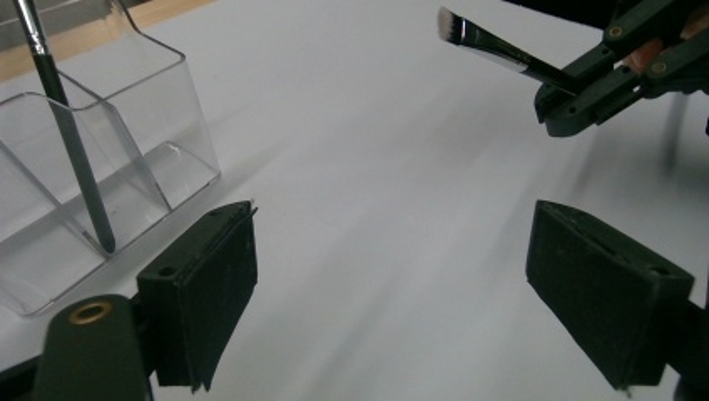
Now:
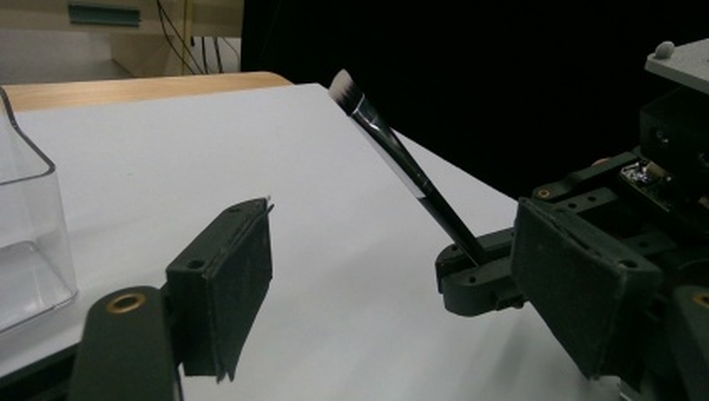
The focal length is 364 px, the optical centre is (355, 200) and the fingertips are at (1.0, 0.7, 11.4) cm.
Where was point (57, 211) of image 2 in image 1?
[192, 99]
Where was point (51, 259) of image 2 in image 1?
[192, 151]
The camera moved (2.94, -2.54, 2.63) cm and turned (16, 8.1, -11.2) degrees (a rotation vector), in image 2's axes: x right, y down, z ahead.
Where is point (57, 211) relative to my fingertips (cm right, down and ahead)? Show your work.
Match in image 1: (192, 99)
Lens distortion: small
With the camera's turn undone = (192, 99) rotated by (-16, -8.1, 11.2) degrees = (150, 164)
Parallax in x = 150 - 57 = 93 px
Pixels from centre = 150 - 355 = -205 px
Depth = (focal length * move right - pixels from centre * move ahead) / parallax = (364 * 2.94 - (-205) * 2.63) / 93 = (1070.16 - (-539.15)) / 93 = 1609.31 / 93 = 17.3 cm
Right of the camera = (x - centre x) * depth / focal length = (57 - 355) * 17.3 / 364 = -14.2 cm
Down from the camera = (y - centre y) * depth / focal length = (211 - 200) * 17.3 / 364 = 0.5 cm
Offset = (right, down, depth) - fingertips = (-14.2, 0.5, 17.3) - (1.0, 0.7, 11.4) = (-15.2, -0.2, 5.9) cm
Is that point where the fingertips would close? no
